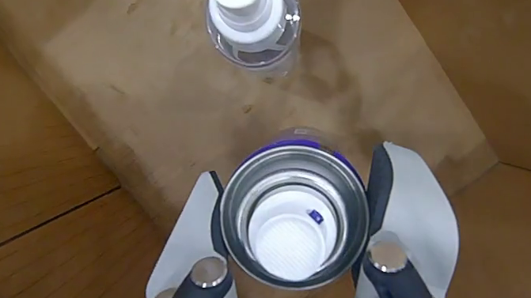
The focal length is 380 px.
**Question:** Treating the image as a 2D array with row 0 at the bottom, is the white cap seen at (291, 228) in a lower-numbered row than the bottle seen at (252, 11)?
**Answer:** Yes.

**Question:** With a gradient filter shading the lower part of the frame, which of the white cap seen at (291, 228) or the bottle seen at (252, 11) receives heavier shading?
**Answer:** The white cap.

